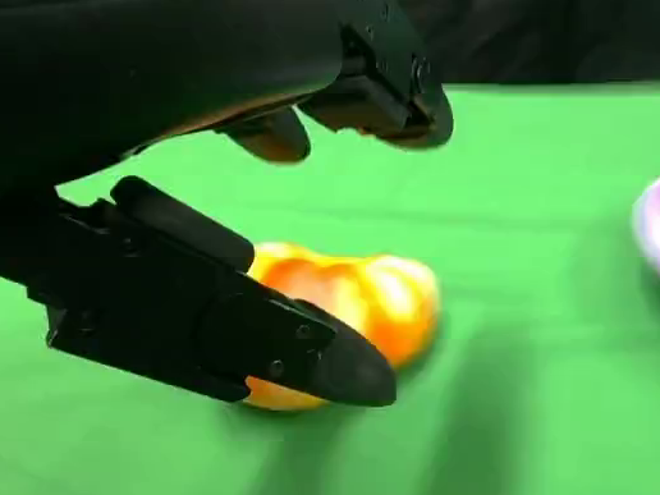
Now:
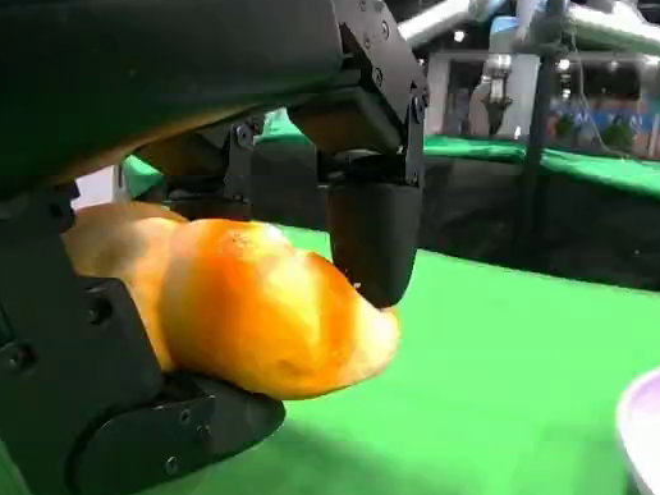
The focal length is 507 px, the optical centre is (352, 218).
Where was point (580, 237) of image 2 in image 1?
[610, 35]
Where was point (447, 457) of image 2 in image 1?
[514, 265]
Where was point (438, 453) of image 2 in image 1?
[507, 264]
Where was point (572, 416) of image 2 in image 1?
[602, 220]
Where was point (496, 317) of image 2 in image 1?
[537, 146]
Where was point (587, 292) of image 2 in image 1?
[616, 103]
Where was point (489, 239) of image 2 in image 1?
[519, 55]
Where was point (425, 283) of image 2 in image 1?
[470, 124]
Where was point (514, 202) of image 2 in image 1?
[541, 12]
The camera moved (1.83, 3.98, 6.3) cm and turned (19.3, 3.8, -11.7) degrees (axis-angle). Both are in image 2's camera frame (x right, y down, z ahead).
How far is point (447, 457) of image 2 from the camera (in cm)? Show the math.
Same point in image 1: (514, 265)
Lens distortion: small
Corrected for the turn = (514, 265) rotated by (-19.3, -3.8, 11.7) degrees = (460, 479)
Shift in y = 479 - 457 = 22 px
Pixels from centre = 479 - 218 = 261 px
Depth = (focal length * move down - pixels from centre * move ahead) / shift = (507 * 3.98 - 261 * 6.3) / 22 = (2017.86 - 1644.3) / 22 = 373.56 / 22 = 17.0 cm
